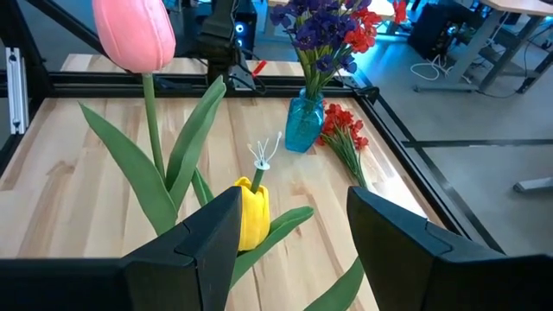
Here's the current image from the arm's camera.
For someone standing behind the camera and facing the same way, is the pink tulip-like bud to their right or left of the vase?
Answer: Left.
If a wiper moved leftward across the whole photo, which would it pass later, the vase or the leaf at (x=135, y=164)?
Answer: The leaf.
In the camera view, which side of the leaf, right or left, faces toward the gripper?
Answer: Right.
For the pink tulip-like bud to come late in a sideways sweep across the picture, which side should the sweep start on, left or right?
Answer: Right.
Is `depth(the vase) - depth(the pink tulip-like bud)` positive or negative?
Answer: Positive.
